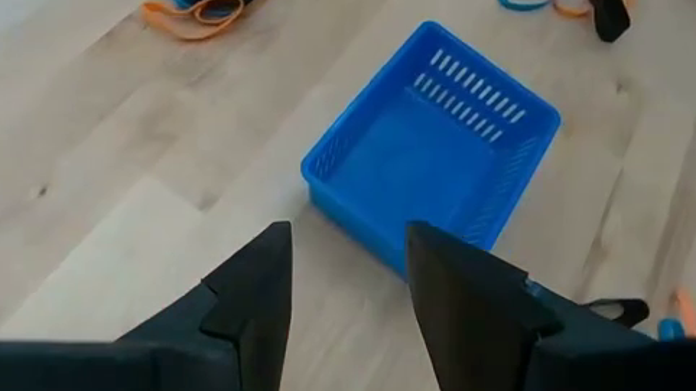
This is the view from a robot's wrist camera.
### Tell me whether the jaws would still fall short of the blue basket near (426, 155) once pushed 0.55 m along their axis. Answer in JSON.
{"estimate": false}

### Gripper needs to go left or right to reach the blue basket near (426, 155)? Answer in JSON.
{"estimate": "right"}

